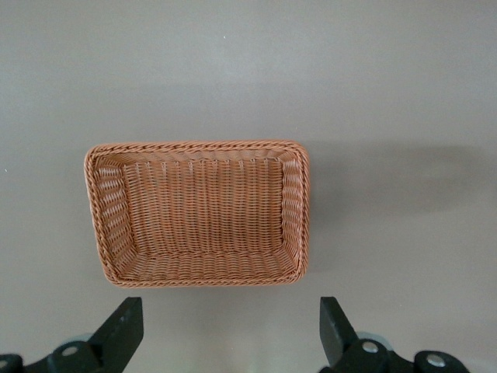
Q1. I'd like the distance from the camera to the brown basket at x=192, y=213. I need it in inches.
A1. 21.0 inches.

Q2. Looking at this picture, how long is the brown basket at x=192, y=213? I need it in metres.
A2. 0.339 metres.

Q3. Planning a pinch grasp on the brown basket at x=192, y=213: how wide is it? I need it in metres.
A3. 0.239 metres.

